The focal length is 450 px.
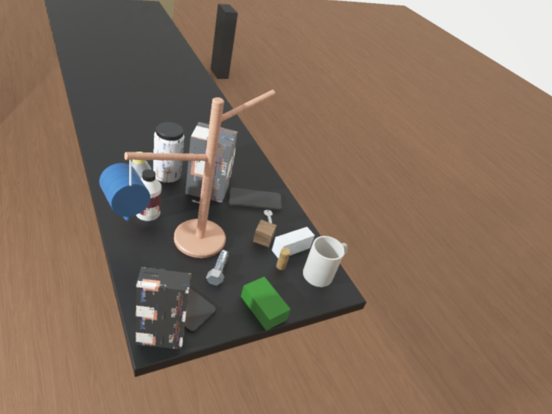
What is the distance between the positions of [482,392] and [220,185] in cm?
144.9

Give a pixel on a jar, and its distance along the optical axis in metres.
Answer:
(168,144), 1.097 metres

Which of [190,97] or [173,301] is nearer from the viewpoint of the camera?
[173,301]

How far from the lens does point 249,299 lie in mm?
926

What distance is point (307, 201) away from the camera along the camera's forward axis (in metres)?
2.535

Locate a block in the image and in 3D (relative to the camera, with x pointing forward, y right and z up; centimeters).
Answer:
(265, 303), at (90.7, -2.1, -19.5)

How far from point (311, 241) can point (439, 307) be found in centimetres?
131.3

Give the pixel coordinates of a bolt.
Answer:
(217, 270)

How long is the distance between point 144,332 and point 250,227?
0.402 meters

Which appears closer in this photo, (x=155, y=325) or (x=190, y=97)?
(x=155, y=325)

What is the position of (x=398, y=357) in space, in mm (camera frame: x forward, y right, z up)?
(1874, 513, -627)

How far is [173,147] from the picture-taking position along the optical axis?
1.108m

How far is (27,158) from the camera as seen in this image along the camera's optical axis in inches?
91.80

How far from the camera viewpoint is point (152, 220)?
106.8cm

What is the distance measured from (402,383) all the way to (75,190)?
68.73 inches

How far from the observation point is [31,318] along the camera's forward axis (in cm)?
167.4

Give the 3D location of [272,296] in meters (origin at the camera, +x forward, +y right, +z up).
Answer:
(0.923, -0.008, -0.185)

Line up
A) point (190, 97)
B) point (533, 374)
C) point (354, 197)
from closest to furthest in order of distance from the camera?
point (190, 97)
point (533, 374)
point (354, 197)

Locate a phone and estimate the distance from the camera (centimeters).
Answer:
(255,199), 119.2 centimeters

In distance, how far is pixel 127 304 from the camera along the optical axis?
88.2cm

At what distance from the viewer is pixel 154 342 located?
32.24 inches
